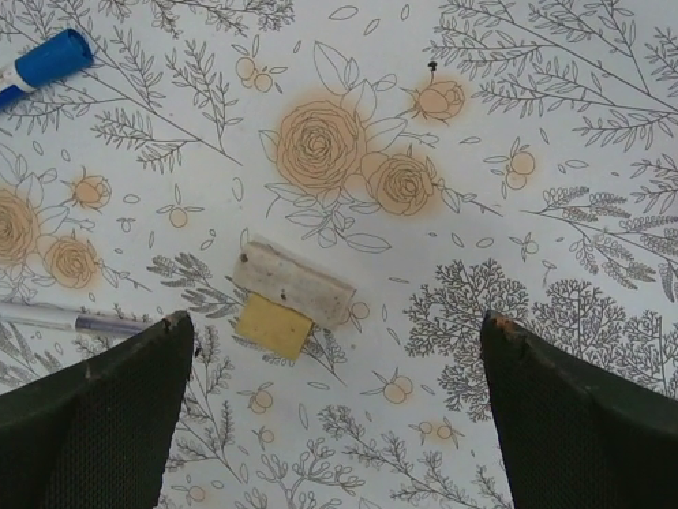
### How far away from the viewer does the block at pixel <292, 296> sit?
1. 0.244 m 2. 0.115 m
1

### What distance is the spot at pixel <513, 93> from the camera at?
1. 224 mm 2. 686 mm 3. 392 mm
1

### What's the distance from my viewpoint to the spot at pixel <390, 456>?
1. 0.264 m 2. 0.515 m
1

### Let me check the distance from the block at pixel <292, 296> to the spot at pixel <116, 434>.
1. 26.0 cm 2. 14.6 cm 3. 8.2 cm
2

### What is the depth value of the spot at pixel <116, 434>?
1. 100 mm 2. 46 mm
1

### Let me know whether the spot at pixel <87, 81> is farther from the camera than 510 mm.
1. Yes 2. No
2

